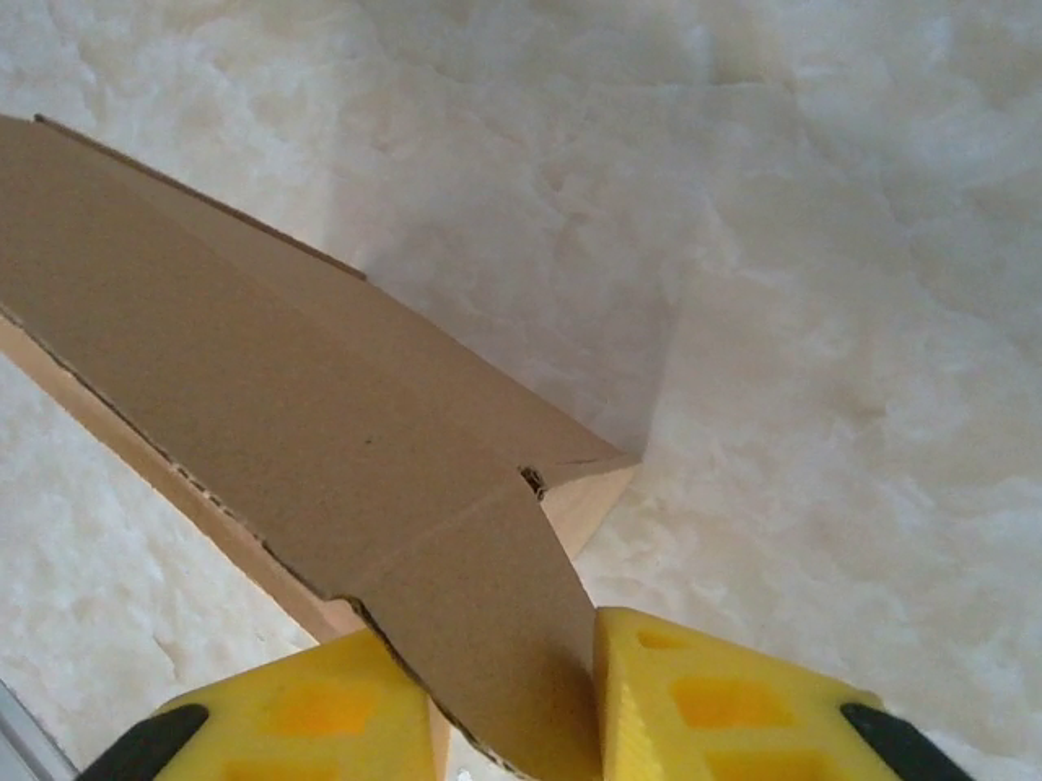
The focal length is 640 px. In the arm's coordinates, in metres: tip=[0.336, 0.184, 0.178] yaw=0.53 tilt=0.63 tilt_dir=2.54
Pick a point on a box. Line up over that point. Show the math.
Box: pixel (378, 475)
Where the gripper would land: (525, 639)
Gap right in the picture ≈ -0.016 m
Gap up in the picture ≈ 0.024 m
Picture right, in the arm's axes = (cos(yaw), sin(yaw)) = (cos(0.53), sin(0.53)) = (0.863, 0.506)
Picture up, in the arm's axes = (-sin(yaw), cos(yaw)) = (-0.506, 0.863)
Move = gap right * picture right + gap up * picture up = -0.016 * (0.863, 0.506) + 0.024 * (-0.506, 0.863) = (-0.026, 0.013) m
Goal = tip + move = (0.336, 0.184) + (-0.026, 0.013) = (0.310, 0.197) m
Length of the move = sqrt((-0.026)^2 + 0.013^2) = 0.029 m
Already lined up (within 0.02 m)? 0.029 >= 0.02, so no
